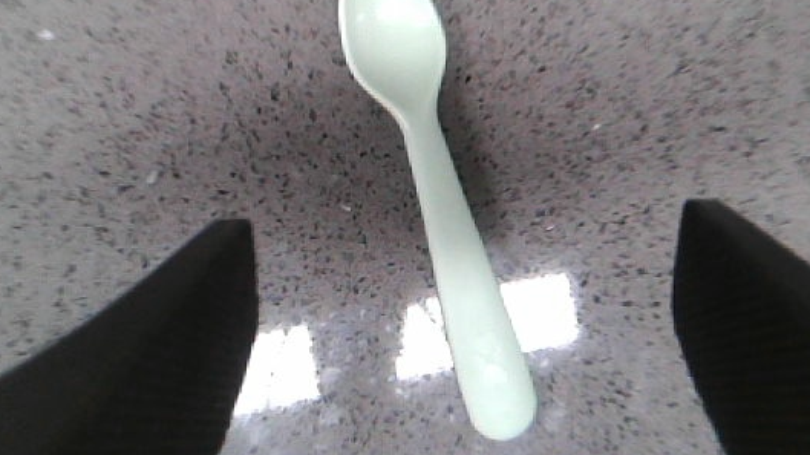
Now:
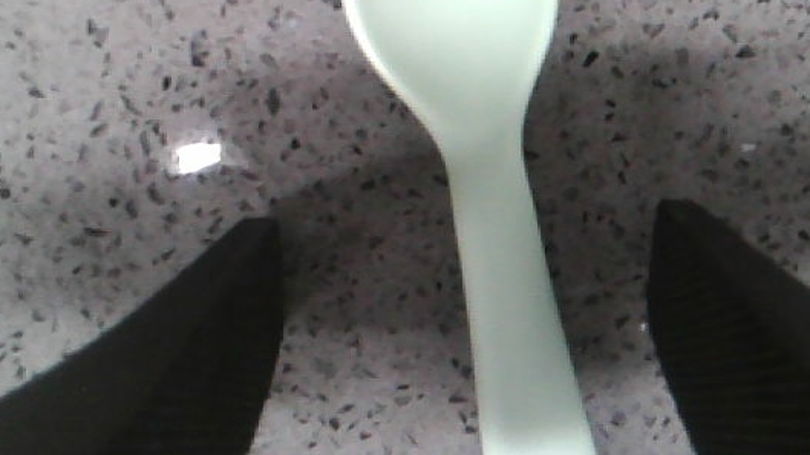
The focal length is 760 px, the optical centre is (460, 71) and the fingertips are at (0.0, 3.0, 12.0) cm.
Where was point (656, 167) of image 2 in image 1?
[508, 130]
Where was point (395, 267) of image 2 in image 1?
[381, 196]
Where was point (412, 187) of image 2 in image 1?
[386, 152]
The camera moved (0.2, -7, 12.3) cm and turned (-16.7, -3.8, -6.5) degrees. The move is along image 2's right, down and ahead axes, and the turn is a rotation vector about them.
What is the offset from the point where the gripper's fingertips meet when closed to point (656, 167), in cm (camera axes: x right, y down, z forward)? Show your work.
In image 1: (508, 130)
Lens distortion: small
Corrected for the turn = (508, 130) rotated by (16.7, 3.8, 6.5) degrees = (566, -86)
Disparity in y = -86 − 167 = -253 px
Pixels from centre = -86 − 71 = -157 px
Depth = (focal length × move down − pixels from centre × move ahead) / disparity = (760 × (-7) − (-157) × 12.3) / (-253) = (-5320 − (-1931.1)) / (-253) = -3388.9 / (-253) = 13.4 cm
Right of the camera = (x − centre x) × depth / focal length = (656 − 460) × 13.4 / 760 = 3.5 cm
Down from the camera = (y − centre y) × depth / focal length = (167 − 71) × 13.4 / 760 = 1.7 cm
From the fingertips = (right, down, depth) − fingertips = (3.5, 1.7, 13.4) − (0.0, 3.0, 12.0) = (3.5, -1.3, 1.4) cm
If I closed now, would that point be between the fingertips? no
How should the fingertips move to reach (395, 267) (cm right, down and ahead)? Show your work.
In image 1: (381, 196)
Lens distortion: small
Corrected for the turn = (381, 196) rotated by (16.7, 3.8, 6.5) degrees = (431, -34)
Disparity in y = -34 − 267 = -301 px
Pixels from centre = -34 − 71 = -105 px
Depth = (focal length × move down − pixels from centre × move ahead) / disparity = (760 × (-7) − (-105) × 12.3) / (-301) = (-5320 − (-1291.5)) / (-301) = -4028.5 / (-301) = 13.4 cm
Right of the camera = (x − centre x) × depth / focal length = (395 − 460) × 13.4 / 760 = -1.1 cm
Down from the camera = (y − centre y) × depth / focal length = (267 − 71) × 13.4 / 760 = 3.5 cm
From the fingertips = (right, down, depth) − fingertips = (-1.1, 3.5, 13.4) − (0.0, 3.0, 12.0) = (-1.1, 0.5, 1.4) cm
If I closed now, would that point be between the fingertips? maybe
